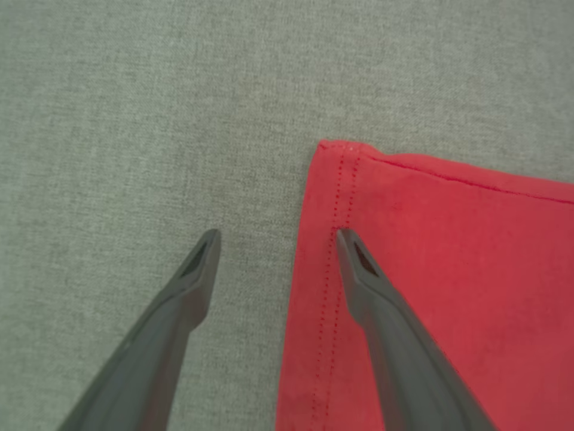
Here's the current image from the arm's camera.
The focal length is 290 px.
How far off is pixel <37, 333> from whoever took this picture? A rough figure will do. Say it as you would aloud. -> Ninety-nine millimetres
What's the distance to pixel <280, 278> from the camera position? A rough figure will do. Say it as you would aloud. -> One hundred one millimetres
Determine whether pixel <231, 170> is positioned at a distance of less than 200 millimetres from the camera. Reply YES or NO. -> YES
